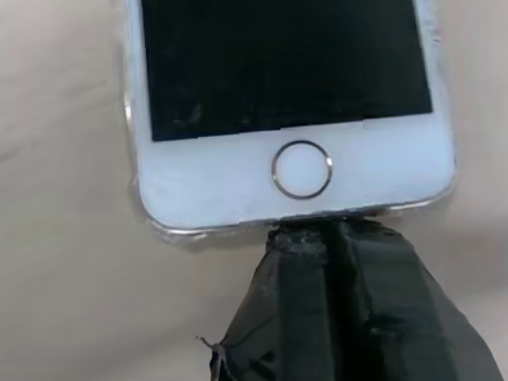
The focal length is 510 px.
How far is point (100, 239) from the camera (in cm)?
9.6
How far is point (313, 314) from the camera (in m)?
0.06
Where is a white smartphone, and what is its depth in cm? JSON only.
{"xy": [285, 82], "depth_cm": 9.3}
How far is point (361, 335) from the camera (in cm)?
6.4
